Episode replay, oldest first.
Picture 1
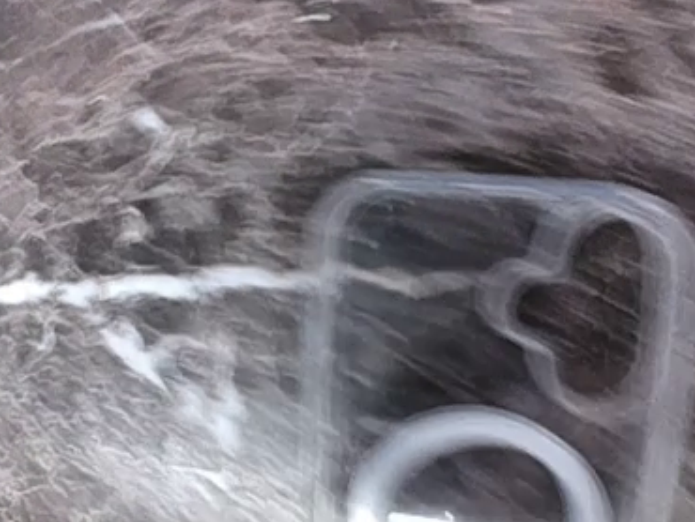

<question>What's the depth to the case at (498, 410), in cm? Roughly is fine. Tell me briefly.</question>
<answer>13cm.</answer>
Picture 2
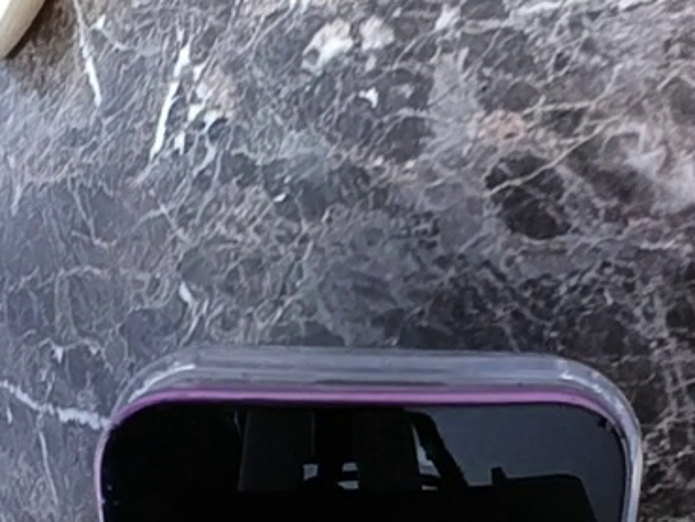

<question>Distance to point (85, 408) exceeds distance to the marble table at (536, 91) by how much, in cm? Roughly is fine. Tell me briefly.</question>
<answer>That's about 10cm.</answer>
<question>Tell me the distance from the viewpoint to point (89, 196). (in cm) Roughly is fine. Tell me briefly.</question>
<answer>Around 23cm.</answer>
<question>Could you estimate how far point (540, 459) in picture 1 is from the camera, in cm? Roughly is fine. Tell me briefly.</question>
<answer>I'd say 13cm.</answer>
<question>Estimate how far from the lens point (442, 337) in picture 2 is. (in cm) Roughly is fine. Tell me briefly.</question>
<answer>13cm or so.</answer>
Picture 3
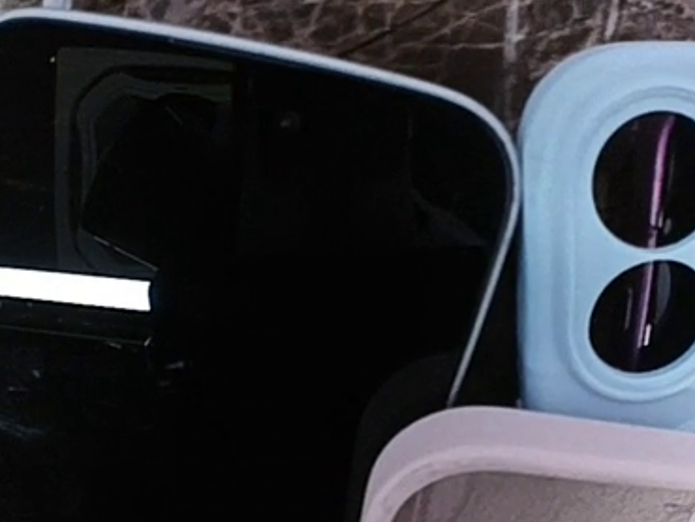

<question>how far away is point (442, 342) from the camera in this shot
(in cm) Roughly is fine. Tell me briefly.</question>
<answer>The camera is 8cm from point (442, 342).</answer>
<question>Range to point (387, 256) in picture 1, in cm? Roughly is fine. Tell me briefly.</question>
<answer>It's roughly 14cm from the lens.</answer>
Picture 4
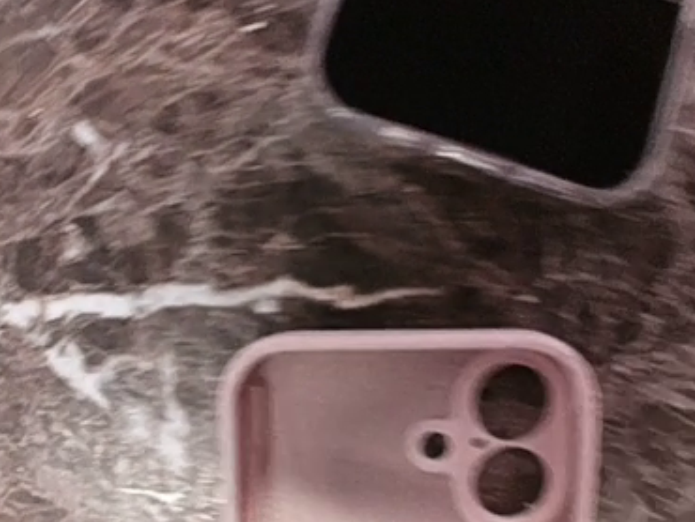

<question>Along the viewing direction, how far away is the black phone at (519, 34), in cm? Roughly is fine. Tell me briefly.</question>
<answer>I'd say 12cm.</answer>
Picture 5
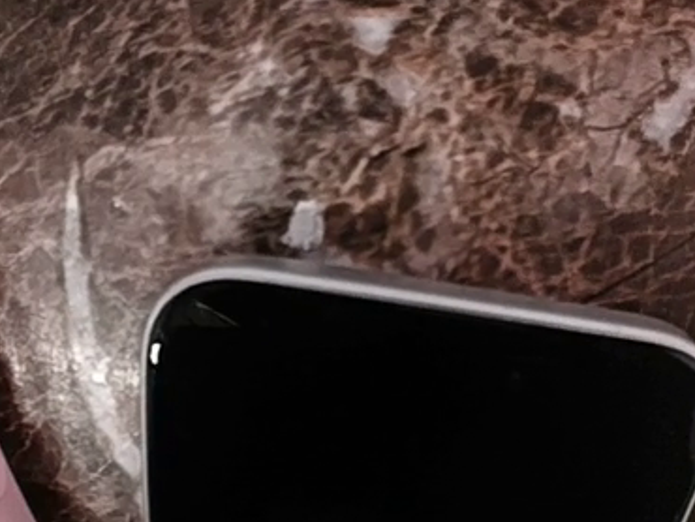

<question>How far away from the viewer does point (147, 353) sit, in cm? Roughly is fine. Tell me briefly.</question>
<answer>I'd estimate 7cm.</answer>
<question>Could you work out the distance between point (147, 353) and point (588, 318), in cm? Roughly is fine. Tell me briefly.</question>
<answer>They're about 5cm apart.</answer>
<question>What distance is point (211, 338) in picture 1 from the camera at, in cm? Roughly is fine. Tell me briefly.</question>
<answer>Looks like 14cm.</answer>
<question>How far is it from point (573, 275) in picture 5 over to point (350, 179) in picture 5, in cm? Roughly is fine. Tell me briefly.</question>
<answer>Straight line: 3cm.</answer>
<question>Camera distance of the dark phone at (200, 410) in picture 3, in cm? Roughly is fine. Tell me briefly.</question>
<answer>It's roughly 8cm from the lens.</answer>
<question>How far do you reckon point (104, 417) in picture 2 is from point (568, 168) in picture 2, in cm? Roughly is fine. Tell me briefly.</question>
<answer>Roughly 18cm in a straight line.</answer>
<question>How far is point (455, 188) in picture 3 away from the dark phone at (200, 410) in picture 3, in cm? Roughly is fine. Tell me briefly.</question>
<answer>About 4cm apart.</answer>
